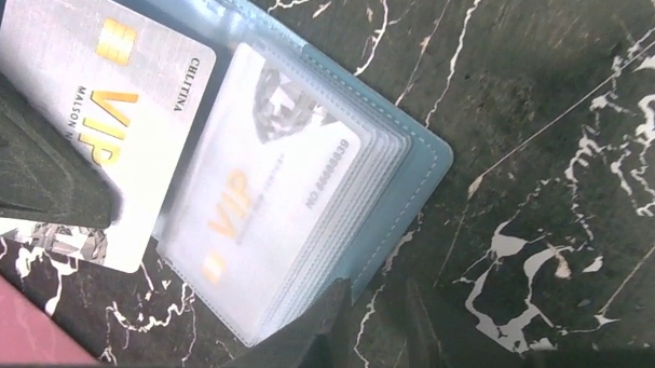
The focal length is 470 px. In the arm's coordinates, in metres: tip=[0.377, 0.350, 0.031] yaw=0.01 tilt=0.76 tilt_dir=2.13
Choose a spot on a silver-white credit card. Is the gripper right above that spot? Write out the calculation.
Silver-white credit card: pixel (141, 125)
Where the gripper would land: (368, 276)
Gap right in the image ≈ -0.067 m
Gap up in the image ≈ 0.049 m
Image right, in the arm's axes = (cos(yaw), sin(yaw)) = (cos(0.01), sin(0.01)) = (1.000, 0.010)
Image up, in the arm's axes = (-sin(yaw), cos(yaw)) = (-0.010, 1.000)
Move = gap right * image right + gap up * image up = -0.067 * (1.000, 0.010) + 0.049 * (-0.010, 1.000) = (-0.067, 0.048) m
New position = tip + move = (0.377, 0.350) + (-0.067, 0.048) = (0.310, 0.398) m
Length of the move = sqrt((-0.067)^2 + 0.048^2) = 0.082 m
Lined up (within 0.02 m)? 0.082 >= 0.02, so no
